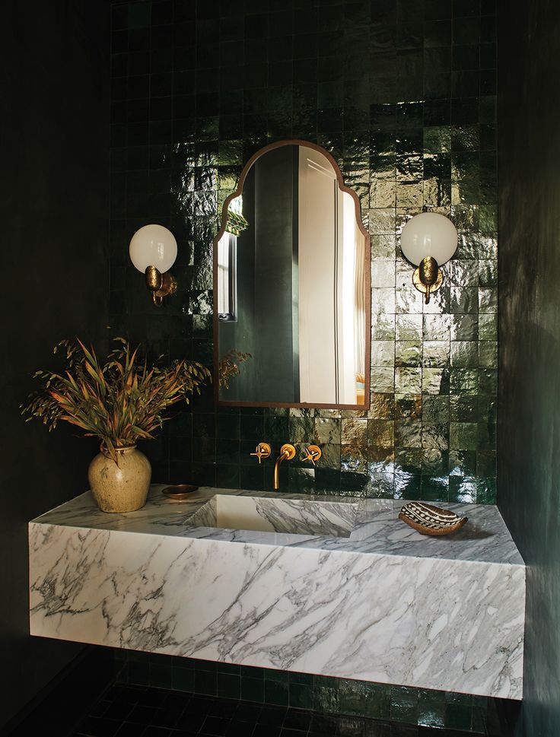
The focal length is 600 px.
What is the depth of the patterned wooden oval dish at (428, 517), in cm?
201.4
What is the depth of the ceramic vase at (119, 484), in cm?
221.1
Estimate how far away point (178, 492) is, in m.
2.443
